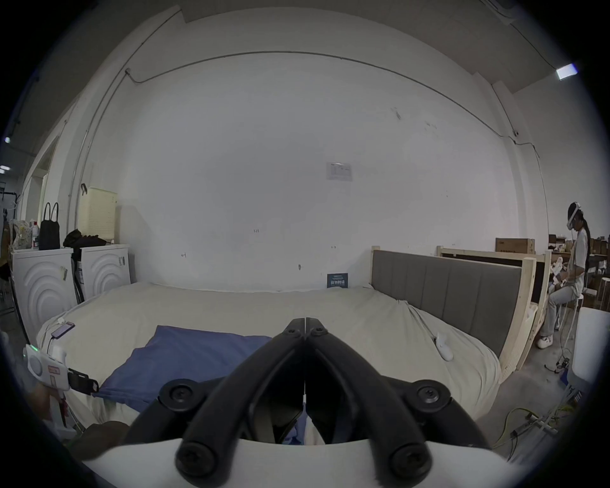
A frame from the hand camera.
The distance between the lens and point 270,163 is 1373 millimeters.
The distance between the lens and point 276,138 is 1370 millimeters.
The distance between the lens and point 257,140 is 1352 millimeters.
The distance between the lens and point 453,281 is 578 millimeters.
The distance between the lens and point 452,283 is 578 millimeters.
